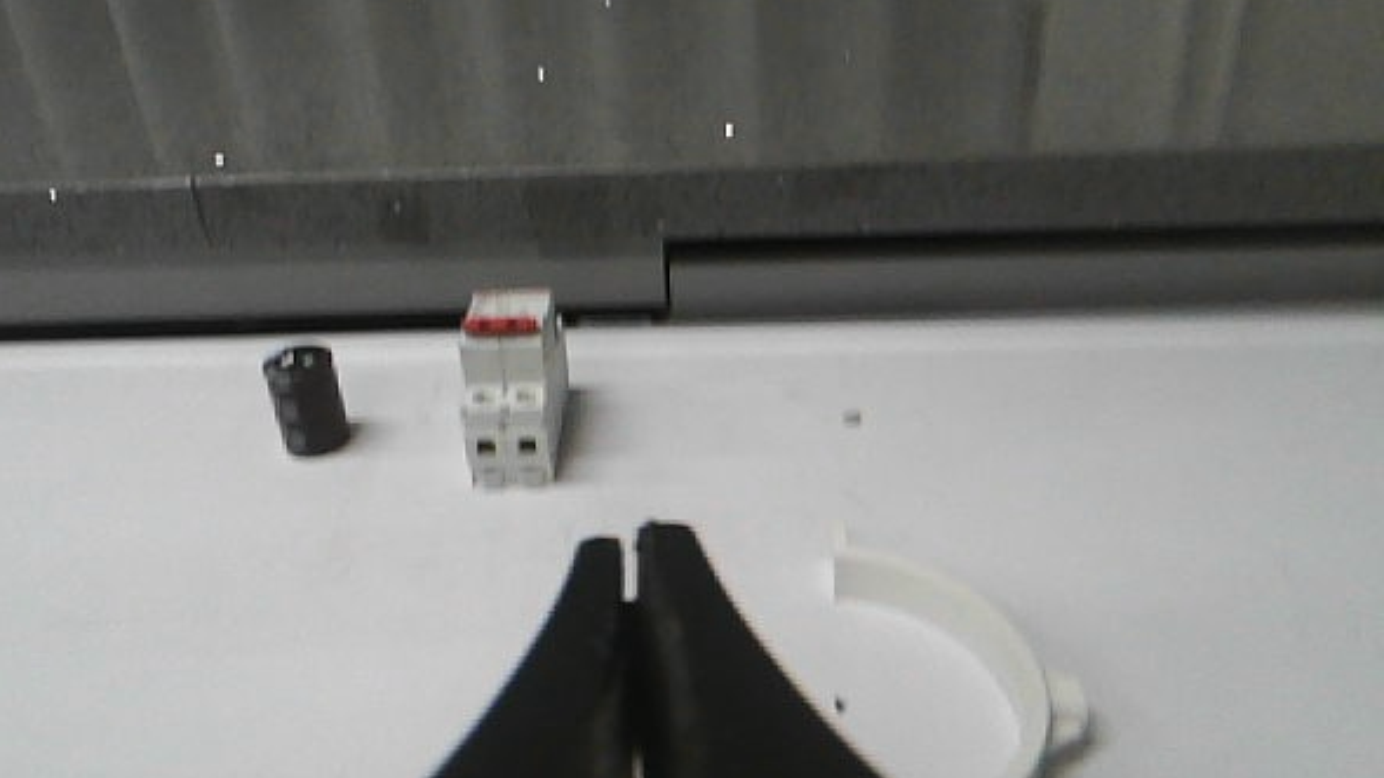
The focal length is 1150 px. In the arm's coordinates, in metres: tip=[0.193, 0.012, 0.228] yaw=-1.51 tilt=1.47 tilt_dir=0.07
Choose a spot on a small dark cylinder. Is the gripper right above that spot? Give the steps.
Small dark cylinder: pixel (299, 372)
Spot straight below the gripper: below the picture
Gap right in the picture ≈ -0.157 m
Gap up in the picture ≈ 0.346 m
Picture right, in the arm's axes = (cos(yaw), sin(yaw)) = (cos(-1.51), sin(-1.51)) = (0.061, -0.998)
Picture up, in the arm's axes = (-sin(yaw), cos(yaw)) = (0.998, 0.061)
Move = gap right × picture right + gap up × picture up = -0.157 × (0.061, -0.998) + 0.346 × (0.998, 0.061) = (0.336, 0.178) m
Target = tip + move = (0.193, 0.012) + (0.336, 0.178) = (0.529, 0.190) m
Distance to move = √(0.336² + 0.178²) = 0.380 m
Lined up (within 0.02 m)? 0.380 ≥ 0.02, so no
